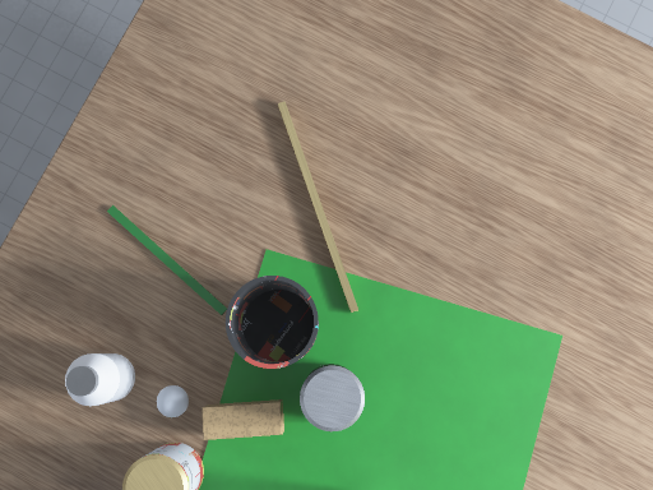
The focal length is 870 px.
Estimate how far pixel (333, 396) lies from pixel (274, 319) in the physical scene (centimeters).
16

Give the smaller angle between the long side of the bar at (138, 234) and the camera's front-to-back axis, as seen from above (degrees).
49

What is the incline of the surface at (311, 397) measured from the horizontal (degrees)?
0

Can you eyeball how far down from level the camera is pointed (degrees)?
83

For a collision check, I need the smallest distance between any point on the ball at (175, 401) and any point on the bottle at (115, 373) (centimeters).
3

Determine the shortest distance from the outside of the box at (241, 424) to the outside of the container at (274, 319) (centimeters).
4

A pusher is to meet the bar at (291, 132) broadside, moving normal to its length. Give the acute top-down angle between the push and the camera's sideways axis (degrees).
20

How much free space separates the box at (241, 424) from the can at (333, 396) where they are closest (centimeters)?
2

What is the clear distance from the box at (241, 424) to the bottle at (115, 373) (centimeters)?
9

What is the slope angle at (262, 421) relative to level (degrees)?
0

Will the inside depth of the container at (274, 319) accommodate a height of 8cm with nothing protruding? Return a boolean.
True

